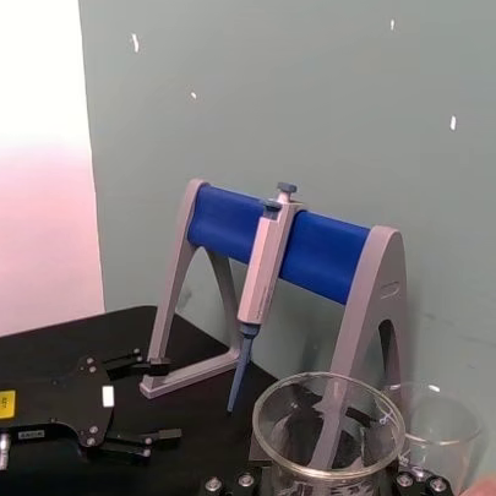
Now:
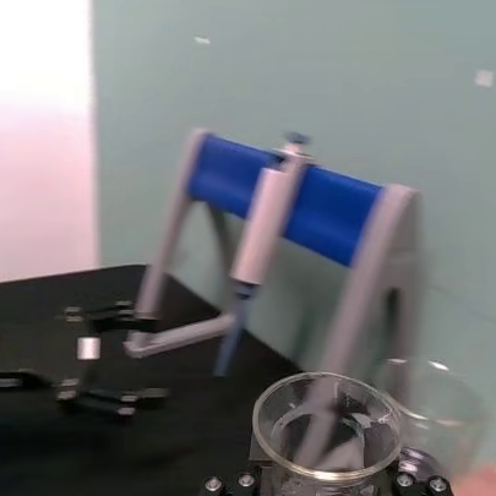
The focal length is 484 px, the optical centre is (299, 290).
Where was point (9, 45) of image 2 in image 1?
[11, 109]
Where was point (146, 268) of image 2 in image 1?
[151, 310]
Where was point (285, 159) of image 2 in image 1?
[280, 209]
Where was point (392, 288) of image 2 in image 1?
[386, 320]
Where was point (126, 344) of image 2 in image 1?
[139, 386]
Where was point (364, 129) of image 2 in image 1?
[349, 172]
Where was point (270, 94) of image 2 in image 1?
[260, 144]
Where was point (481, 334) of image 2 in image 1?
[472, 356]
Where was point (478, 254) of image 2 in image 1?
[462, 282]
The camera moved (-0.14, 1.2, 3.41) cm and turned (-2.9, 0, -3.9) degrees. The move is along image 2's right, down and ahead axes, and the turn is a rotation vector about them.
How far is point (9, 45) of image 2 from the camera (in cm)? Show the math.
Same point in image 1: (11, 109)
Lens distortion: small
Without the rotation = (11, 109) rotated by (2.9, 0, 3.9) degrees = (19, 61)
Disparity in y = 61 - 45 = 16 px
Pixels from centre = 61 - 290 = -229 px
Depth = (focal length · move down - pixels from centre · move ahead) / disparity = (484 · 1.2 - (-229) · 3.41) / 16 = (580.8 - (-780.89)) / 16 = 1361.69 / 16 = 85.1 cm
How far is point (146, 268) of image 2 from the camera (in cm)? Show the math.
Same point in image 1: (151, 310)
Lens distortion: small
Without the rotation = (151, 310) rotated by (2.9, 0, 3.9) degrees = (151, 275)
Disparity in y = 275 - 268 = 7 px, too small to triangulate
Depth ≈ 84.8 cm
